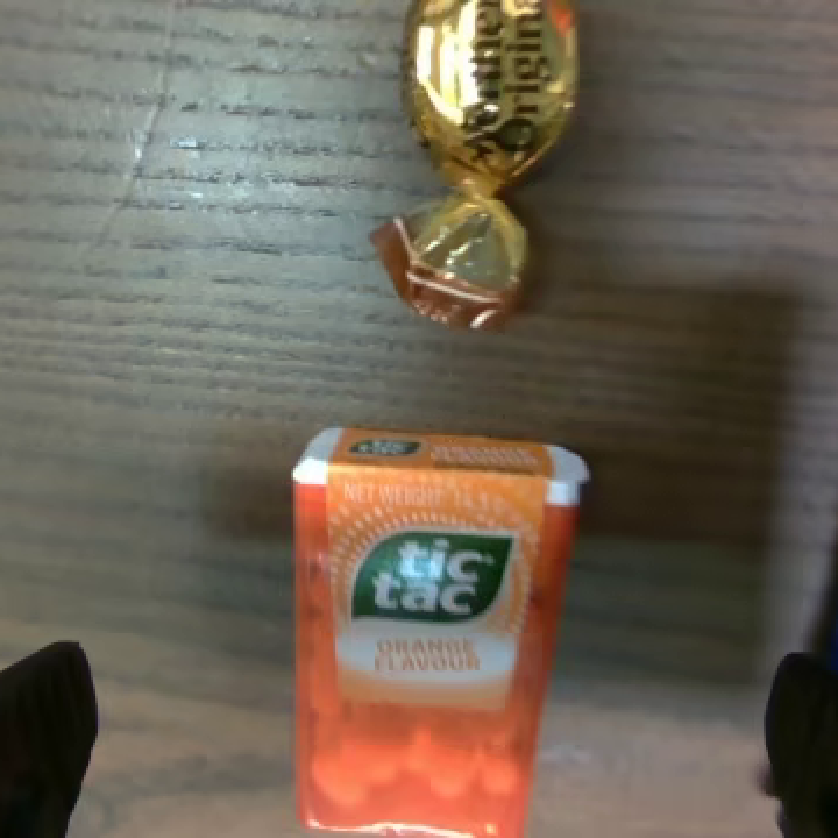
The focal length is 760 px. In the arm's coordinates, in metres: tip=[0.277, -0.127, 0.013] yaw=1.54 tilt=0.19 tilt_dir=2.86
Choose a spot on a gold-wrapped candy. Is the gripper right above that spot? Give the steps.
Gold-wrapped candy: pixel (489, 47)
Going straight down, the gripper lands at: (417, 665)
Offset right in the image ≈ 0.010 m
Offset up in the image ≈ 0.078 m
Image right, in the arm's axes = (cos(yaw), sin(yaw)) = (cos(1.54), sin(1.54)) = (0.031, 1.000)
Image up, in the arm's axes = (-sin(yaw), cos(yaw)) = (-1.000, 0.031)
Move = offset right · image right + offset up · image up = 0.010 · (0.031, 1.000) + 0.078 · (-1.000, 0.031) = (-0.078, 0.012) m
Goal = tip + move = (0.277, -0.127) + (-0.078, 0.012) = (0.199, -0.115) m
Distance to move = √((-0.078)² + 0.012²) = 0.079 m
Lined up (within 0.02 m)? 0.079 ≥ 0.02, so no
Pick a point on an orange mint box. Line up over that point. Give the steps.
Orange mint box: pixel (434, 513)
Going straight down, the gripper lands at: (417, 665)
Offset right in the image ≈ 0.002 m
Offset up in the image ≈ 0.023 m
Image right, in the arm's axes = (cos(yaw), sin(yaw)) = (cos(1.54), sin(1.54)) = (0.031, 1.000)
Image up, in the arm's axes = (-sin(yaw), cos(yaw)) = (-1.000, 0.031)
Move = offset right · image right + offset up · image up = 0.002 · (0.031, 1.000) + 0.023 · (-1.000, 0.031) = (-0.023, 0.003) m
Goal = tip + move = (0.277, -0.127) + (-0.023, 0.003) = (0.254, -0.124) m
Distance to move = √((-0.023)² + 0.003²) = 0.023 m
Lined up already (within 0.02 m)? 0.023 ≥ 0.02, so no
